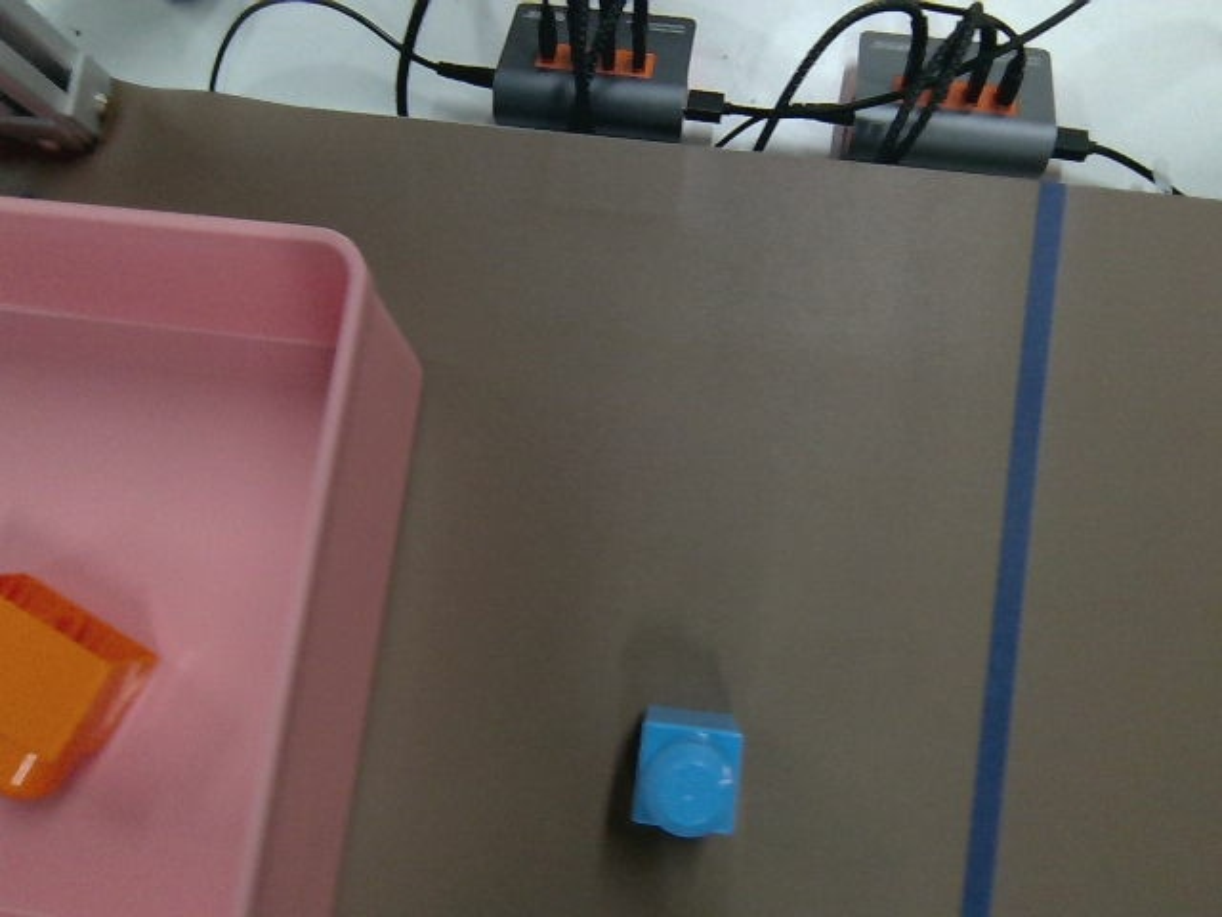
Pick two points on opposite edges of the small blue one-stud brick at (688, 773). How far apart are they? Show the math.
Real span: about 3.0 cm
Edge pixels: (639, 768), (737, 779)
Span in pixels = sqrt((737 - 639)^2 + (779 - 768)^2) = 99 px
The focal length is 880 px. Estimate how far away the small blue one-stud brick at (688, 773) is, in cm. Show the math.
Depth = focal length * real span / span in pixels = 880 * 3.0 / 99 = 26.7 cm
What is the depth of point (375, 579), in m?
0.303
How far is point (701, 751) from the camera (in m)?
0.264
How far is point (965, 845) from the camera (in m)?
0.305
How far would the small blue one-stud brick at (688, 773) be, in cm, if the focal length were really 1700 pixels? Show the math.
Depth = focal length * real span / span in pixels = 1700 * 3.0 / 99 = 51.5 cm
